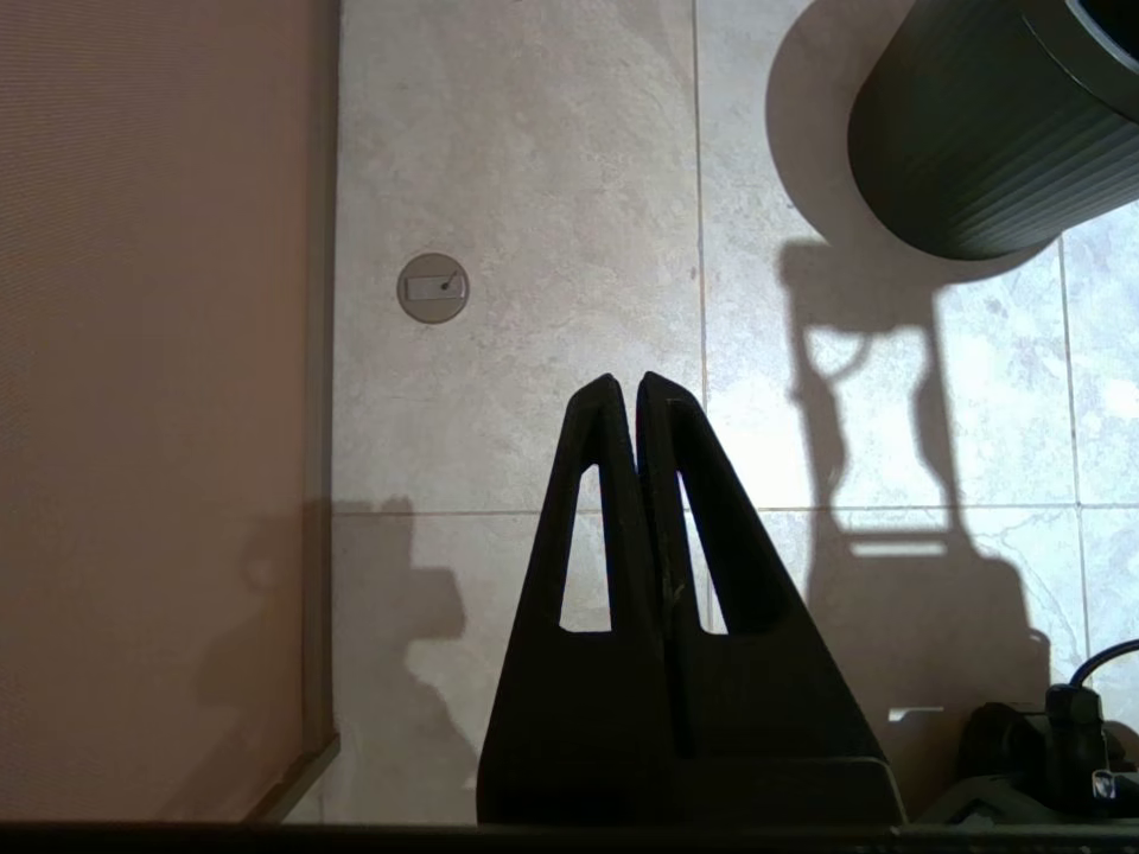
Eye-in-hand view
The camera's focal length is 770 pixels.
Planning a pinch grasp on the round floor drain: how wide is it? Measure in cm.

5.8

